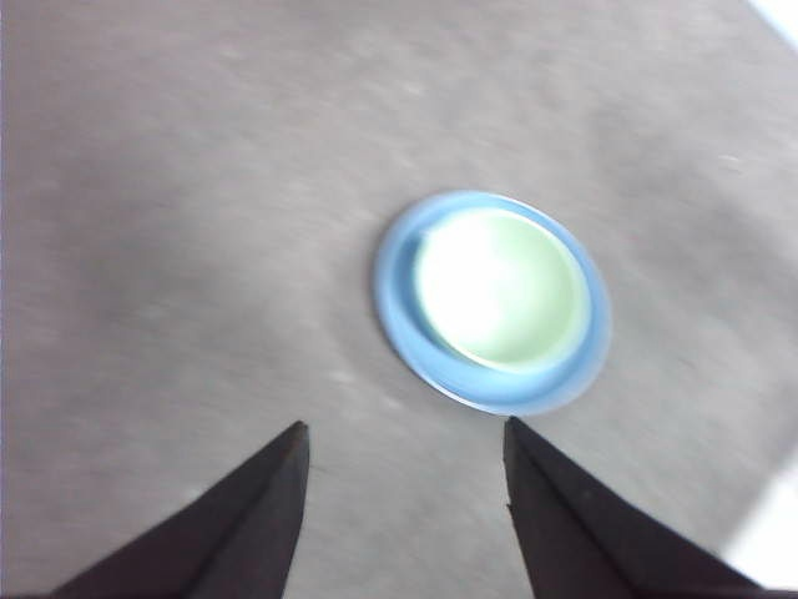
The bowl at <501, 287>: left or right of the hand?

right

What forward distance along the tool axis separates the fingertips from the plate at <399, 318> (cm)? Number only.

31.4

What is the lateral distance, with direction, from the gripper tips to the plate at <399, 318> (cm)?

0.8 to the left

How far back from the lens is the bowl at <501, 287> (cm)? Number only.

50.1

